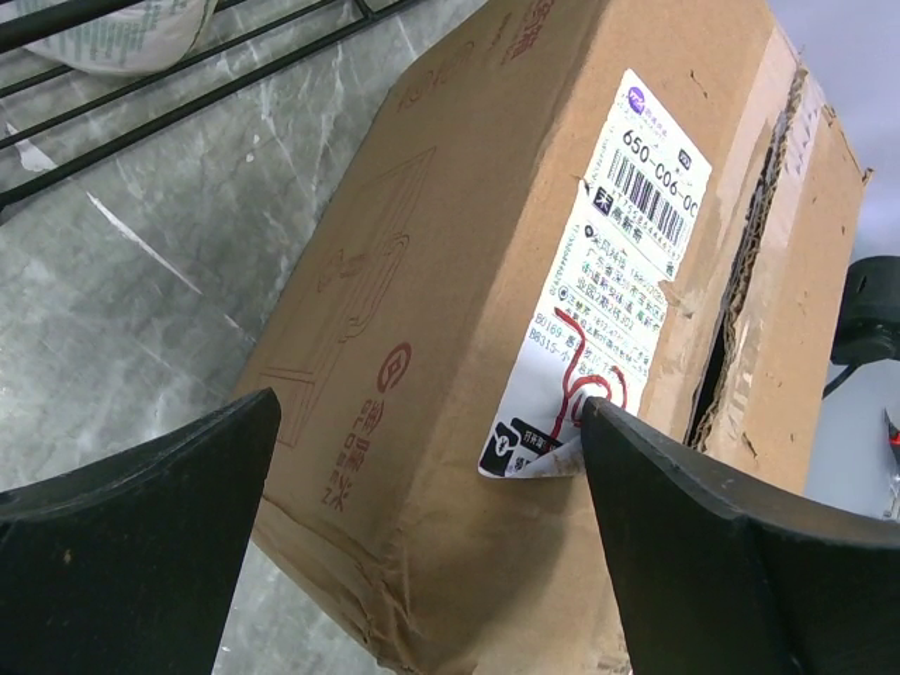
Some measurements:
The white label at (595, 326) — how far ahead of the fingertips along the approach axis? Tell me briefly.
About 1.9 centimeters.
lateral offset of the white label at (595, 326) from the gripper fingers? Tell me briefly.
Best guess: 4.6 centimeters right.
